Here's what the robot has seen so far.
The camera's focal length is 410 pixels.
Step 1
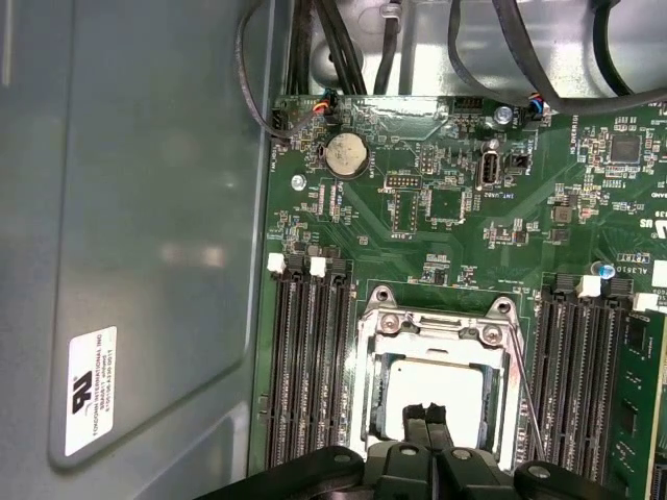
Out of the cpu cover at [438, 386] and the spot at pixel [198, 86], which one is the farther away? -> the cpu cover at [438, 386]
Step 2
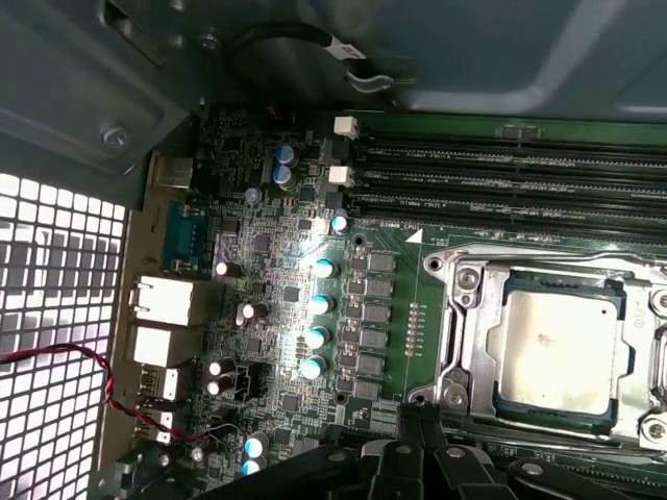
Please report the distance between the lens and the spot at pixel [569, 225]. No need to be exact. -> around 16cm
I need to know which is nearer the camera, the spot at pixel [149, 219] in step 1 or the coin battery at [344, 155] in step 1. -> the spot at pixel [149, 219] in step 1
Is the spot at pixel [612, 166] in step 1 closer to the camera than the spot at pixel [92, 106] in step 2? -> no
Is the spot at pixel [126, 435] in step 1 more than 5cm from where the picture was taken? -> yes
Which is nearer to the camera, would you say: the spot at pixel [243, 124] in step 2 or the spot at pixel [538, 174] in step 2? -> the spot at pixel [538, 174] in step 2
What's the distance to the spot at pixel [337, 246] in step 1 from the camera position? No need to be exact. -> around 20cm
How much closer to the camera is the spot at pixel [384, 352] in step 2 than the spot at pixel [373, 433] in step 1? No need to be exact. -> 3cm
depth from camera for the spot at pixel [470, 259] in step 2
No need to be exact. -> around 16cm
